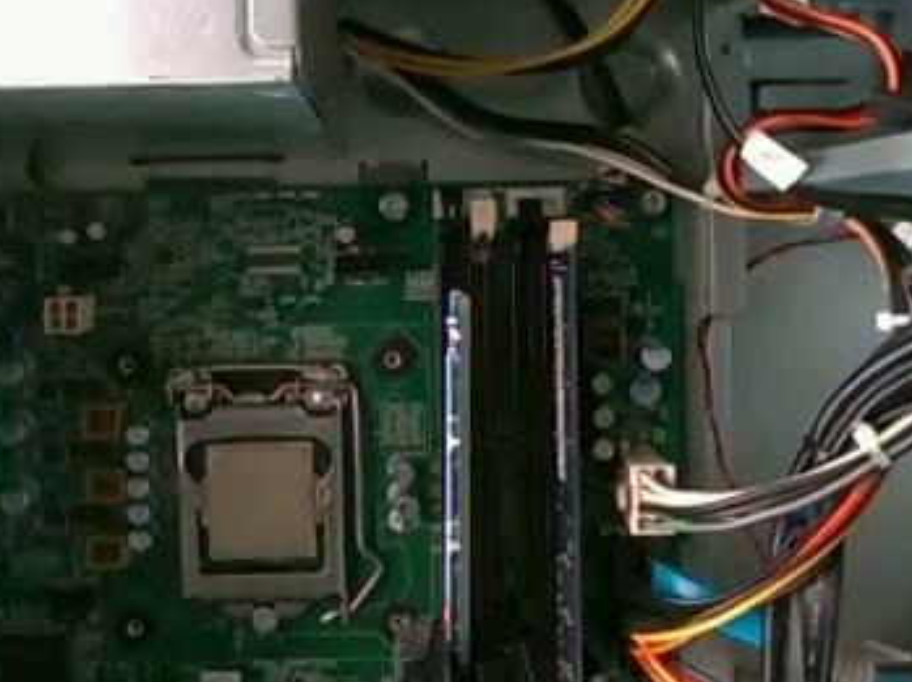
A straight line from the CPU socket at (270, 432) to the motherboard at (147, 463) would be 1.4 inches long.
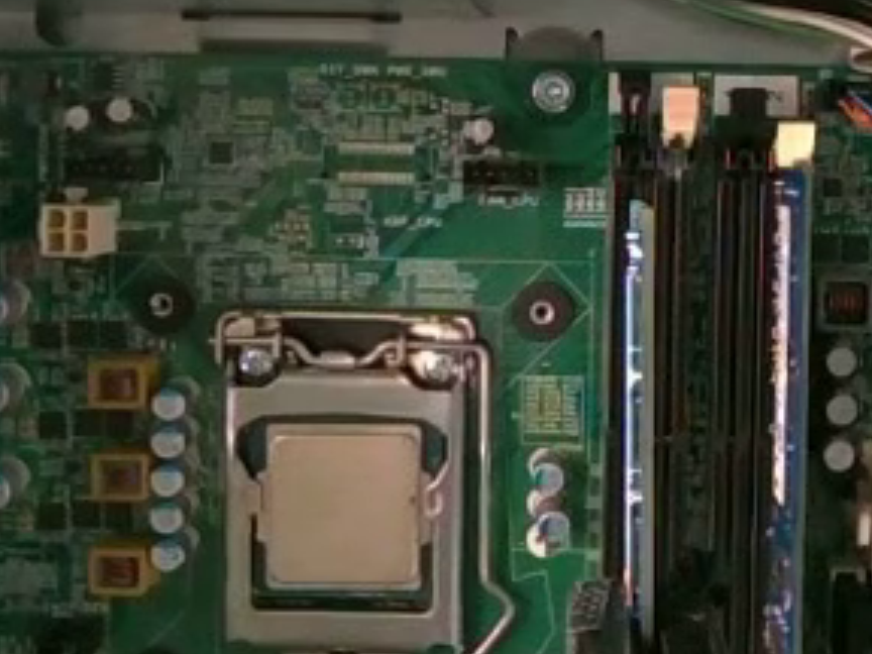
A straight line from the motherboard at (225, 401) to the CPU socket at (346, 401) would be 0.9 inches long.
